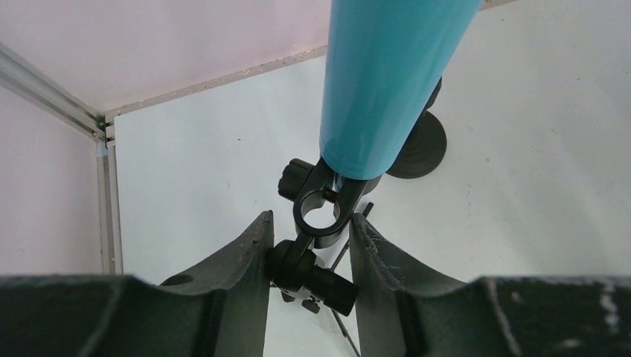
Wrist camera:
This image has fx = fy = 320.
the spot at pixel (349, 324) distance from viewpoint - 15.2 in
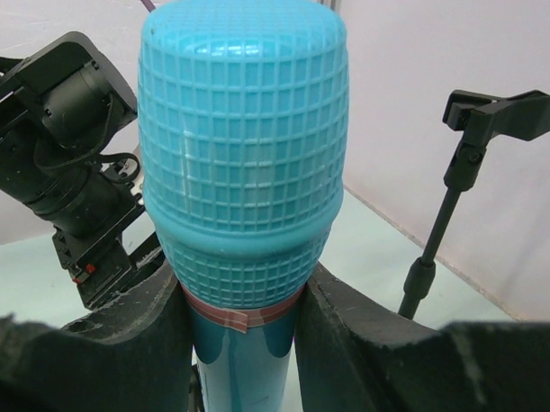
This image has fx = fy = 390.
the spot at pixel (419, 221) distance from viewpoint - 26.5 in
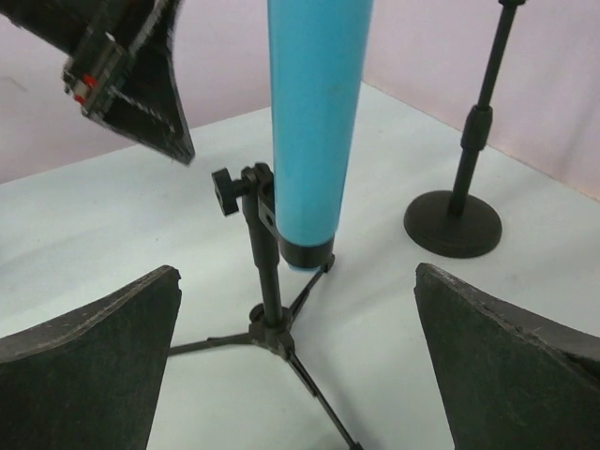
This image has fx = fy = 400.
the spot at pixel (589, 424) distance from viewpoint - 2.5 in
